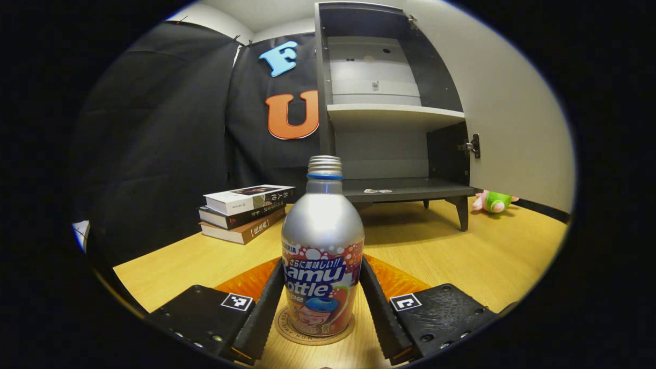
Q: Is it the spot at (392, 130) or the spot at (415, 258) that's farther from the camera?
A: As for the spot at (392, 130) and the spot at (415, 258), the farther away is the spot at (392, 130).
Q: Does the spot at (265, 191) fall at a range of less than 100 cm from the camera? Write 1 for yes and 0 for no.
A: 1
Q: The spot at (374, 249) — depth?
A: The z-distance from the camera to the spot at (374, 249) is 32.5 cm.
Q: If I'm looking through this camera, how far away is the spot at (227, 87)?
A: The image puts the spot at (227, 87) at a depth of 69.6 cm.
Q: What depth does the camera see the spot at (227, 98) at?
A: From the look of it, the spot at (227, 98) is 72.2 cm from the camera.
